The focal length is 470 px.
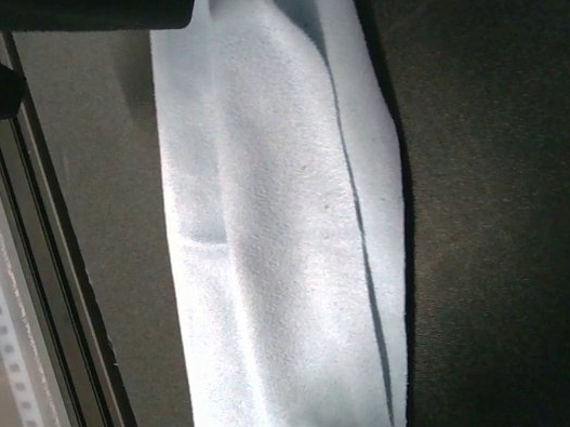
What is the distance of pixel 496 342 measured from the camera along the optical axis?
83 mm

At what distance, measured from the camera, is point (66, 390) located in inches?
8.65

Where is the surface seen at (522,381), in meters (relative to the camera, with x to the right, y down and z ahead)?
(0.040, 0.028, 0.082)

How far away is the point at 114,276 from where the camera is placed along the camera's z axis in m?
0.166

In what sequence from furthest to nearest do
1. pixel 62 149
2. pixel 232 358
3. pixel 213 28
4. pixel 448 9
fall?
pixel 62 149
pixel 232 358
pixel 213 28
pixel 448 9

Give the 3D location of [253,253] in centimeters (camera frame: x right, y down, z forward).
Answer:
(-0.7, 0.9, 11.0)

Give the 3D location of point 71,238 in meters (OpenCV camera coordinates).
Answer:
(-0.087, 0.010, 0.186)

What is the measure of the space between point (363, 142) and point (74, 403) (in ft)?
0.669

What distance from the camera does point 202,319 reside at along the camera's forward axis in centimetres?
13.0

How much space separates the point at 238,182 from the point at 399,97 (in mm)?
41

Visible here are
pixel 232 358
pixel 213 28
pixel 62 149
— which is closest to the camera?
pixel 213 28

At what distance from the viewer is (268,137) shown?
10.1 cm

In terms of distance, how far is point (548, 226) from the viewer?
0.243 ft

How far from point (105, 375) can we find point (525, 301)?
0.544 feet

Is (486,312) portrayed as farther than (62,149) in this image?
No

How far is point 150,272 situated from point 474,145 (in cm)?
10.8

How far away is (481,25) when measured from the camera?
74 mm

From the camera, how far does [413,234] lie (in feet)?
0.292

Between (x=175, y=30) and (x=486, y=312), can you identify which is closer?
(x=486, y=312)

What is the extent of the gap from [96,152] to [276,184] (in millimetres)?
84

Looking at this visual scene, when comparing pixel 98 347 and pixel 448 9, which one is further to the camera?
pixel 98 347

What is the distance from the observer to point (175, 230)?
0.129 m

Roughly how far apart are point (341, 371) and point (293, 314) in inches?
0.64
